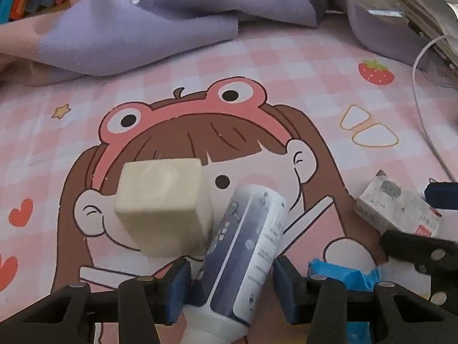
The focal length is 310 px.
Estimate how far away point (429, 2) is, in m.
0.233
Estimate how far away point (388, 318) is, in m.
0.070
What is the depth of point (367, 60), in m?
0.272
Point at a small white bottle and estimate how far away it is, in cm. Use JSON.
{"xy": [218, 310], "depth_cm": 12.4}
